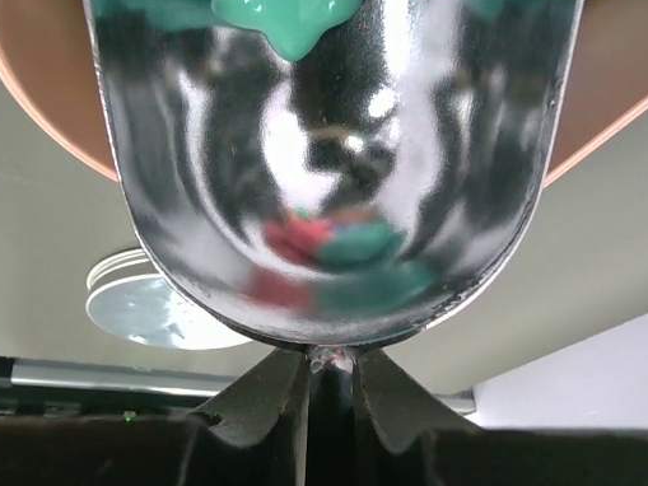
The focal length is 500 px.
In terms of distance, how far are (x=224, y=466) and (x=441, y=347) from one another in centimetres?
32.0

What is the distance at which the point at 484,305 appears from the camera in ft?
0.893

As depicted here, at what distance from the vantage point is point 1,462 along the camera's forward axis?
0.106ft

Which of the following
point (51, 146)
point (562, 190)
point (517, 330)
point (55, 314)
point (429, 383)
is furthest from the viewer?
point (429, 383)

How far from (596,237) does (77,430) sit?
0.223m

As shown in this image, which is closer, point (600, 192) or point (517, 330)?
point (600, 192)

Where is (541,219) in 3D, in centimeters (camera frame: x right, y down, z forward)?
(8.7, -0.9, 19.4)

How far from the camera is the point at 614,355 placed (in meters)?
0.359

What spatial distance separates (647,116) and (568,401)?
1.021 ft

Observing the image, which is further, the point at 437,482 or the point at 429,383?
the point at 429,383

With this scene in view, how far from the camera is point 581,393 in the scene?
38.0 centimetres

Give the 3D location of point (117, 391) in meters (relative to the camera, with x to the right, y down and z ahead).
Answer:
(-0.147, 0.106, 0.363)

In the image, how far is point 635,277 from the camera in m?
0.251

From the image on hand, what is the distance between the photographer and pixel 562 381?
39.8cm

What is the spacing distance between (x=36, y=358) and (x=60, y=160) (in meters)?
0.211

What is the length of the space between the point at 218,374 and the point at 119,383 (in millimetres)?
70

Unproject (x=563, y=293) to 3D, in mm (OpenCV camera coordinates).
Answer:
(130, 27, 263)

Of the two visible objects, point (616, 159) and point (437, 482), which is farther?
point (616, 159)

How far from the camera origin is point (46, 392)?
361 mm

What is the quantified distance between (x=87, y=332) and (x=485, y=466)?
11.26 inches

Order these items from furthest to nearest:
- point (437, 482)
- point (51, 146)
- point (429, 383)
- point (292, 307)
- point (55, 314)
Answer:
1. point (429, 383)
2. point (55, 314)
3. point (51, 146)
4. point (292, 307)
5. point (437, 482)

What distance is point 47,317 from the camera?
0.258 meters

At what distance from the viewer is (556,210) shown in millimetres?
189
